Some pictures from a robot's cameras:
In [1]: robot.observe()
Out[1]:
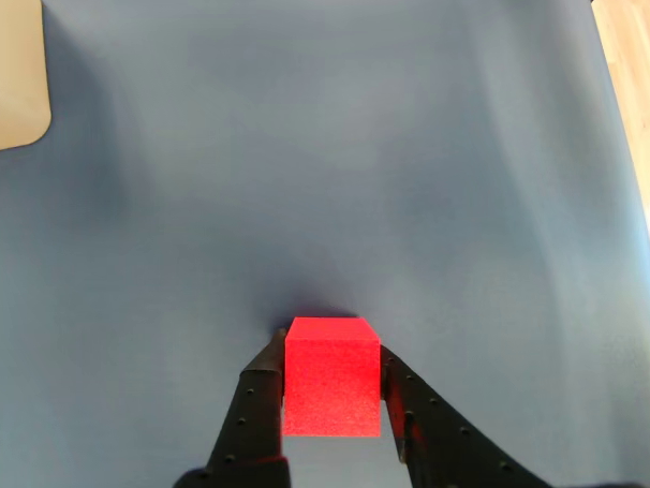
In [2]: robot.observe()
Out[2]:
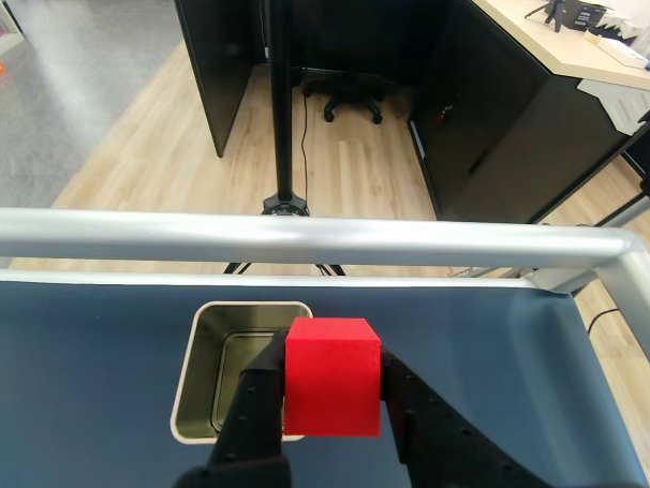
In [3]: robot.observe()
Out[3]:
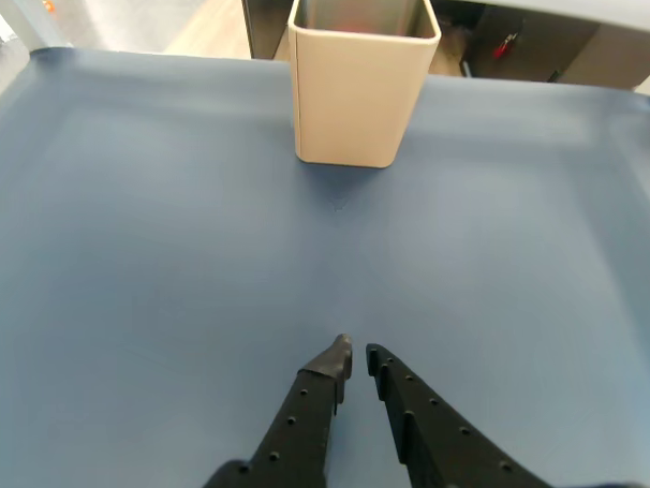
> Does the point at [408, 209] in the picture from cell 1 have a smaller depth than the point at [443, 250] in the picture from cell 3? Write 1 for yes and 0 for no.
1
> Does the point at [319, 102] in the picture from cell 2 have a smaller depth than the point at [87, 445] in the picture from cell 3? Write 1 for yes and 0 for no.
0
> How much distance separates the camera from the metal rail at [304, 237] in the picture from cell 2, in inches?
8.7 inches
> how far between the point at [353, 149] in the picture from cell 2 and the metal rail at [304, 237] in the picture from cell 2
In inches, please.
69.5 inches
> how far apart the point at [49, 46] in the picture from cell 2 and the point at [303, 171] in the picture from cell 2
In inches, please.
91.6 inches
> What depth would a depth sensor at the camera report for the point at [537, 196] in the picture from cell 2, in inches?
41.1 inches
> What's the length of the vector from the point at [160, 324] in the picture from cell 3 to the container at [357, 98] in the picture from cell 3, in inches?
6.9 inches
